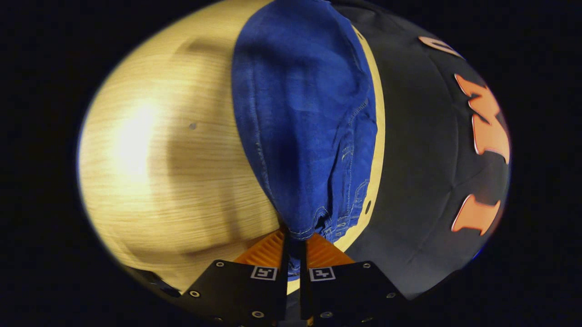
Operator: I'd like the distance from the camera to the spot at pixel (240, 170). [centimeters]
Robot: 9.8 cm
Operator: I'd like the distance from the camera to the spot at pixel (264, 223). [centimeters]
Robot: 12.0 cm
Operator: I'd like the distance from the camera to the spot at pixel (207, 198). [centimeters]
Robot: 8.2 cm
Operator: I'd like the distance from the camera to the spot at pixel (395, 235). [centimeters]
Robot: 43.2 cm
